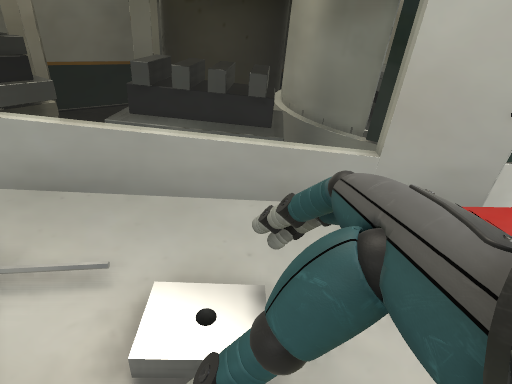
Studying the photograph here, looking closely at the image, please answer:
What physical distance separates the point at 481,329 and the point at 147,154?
462 mm

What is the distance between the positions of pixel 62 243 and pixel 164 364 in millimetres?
144

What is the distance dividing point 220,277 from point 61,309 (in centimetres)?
10.0

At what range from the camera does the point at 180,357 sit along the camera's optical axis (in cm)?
14.9

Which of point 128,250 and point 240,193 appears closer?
point 128,250

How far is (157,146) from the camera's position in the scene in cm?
44.9

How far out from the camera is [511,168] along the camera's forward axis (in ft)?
2.405

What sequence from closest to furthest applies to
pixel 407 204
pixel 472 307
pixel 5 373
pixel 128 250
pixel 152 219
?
pixel 472 307 → pixel 407 204 → pixel 5 373 → pixel 128 250 → pixel 152 219

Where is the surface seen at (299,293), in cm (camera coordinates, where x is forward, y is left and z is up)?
(7.8, -1.1, -2.6)

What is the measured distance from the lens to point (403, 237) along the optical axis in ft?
0.223

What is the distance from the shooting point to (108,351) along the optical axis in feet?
0.540

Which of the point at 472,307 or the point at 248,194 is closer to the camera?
the point at 472,307

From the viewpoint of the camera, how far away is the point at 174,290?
7.28 inches

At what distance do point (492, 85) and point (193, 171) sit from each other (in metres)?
0.416

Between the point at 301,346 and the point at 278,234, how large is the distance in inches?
4.10

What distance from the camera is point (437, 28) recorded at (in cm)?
35.3

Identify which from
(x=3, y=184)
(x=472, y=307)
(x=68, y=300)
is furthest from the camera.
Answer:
(x=3, y=184)

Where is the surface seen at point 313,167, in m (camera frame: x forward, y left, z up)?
(0.449, -0.086, 0.037)

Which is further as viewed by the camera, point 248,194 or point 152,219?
point 248,194

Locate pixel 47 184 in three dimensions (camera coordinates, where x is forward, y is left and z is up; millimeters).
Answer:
(495, 343, 12)

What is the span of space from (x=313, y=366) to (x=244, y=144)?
0.322 metres

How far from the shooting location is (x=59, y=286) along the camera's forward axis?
0.200 metres

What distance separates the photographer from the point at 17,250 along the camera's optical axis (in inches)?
8.86
